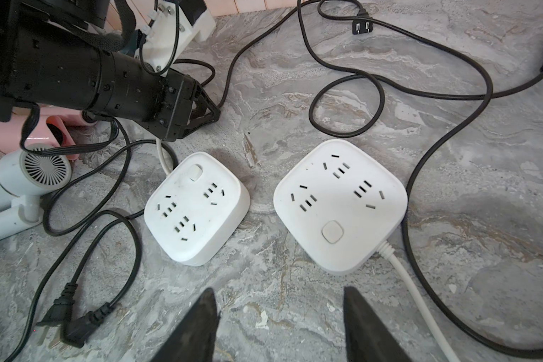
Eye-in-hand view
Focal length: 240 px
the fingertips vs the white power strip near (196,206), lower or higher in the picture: lower
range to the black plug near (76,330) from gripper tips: 0.262 m
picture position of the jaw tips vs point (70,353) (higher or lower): higher
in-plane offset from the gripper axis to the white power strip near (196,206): 0.090 m left and 0.059 m down
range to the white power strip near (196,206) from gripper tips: 0.178 m
